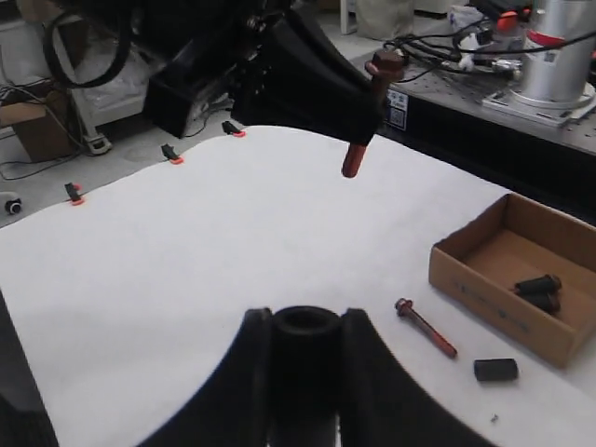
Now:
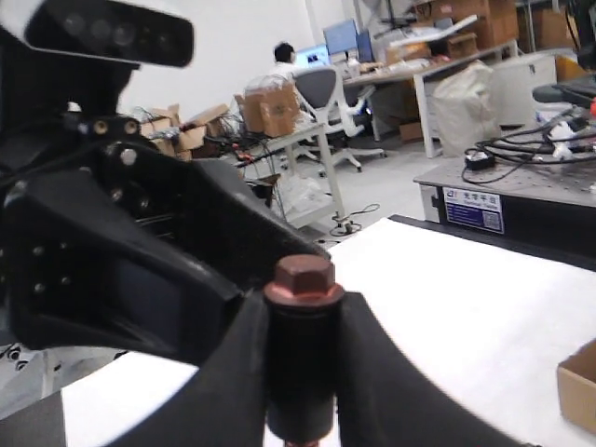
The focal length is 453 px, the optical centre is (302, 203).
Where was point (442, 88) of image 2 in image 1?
out of view
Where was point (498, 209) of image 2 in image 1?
[404, 108]
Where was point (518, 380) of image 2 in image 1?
[400, 255]
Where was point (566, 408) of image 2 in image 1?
[434, 277]
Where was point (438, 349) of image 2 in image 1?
[342, 229]
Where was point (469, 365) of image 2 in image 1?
[365, 243]
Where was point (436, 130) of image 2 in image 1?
[353, 4]
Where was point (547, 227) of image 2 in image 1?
[441, 130]
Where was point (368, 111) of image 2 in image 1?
out of view
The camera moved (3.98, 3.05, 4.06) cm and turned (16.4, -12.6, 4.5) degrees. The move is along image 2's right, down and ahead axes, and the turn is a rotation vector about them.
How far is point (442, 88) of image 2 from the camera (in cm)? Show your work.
In image 1: out of view, so can't triangulate
Depth ≈ 337.8 cm
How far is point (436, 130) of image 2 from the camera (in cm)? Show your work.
In image 1: (353, 4)
Lens distortion: small
Corrected for the turn = (353, 4) rotated by (-16.4, 12.6, -4.5) degrees = (440, 133)
Disparity in x = 440 - 436 = 4 px, too small to triangulate
Depth ≈ 355.8 cm
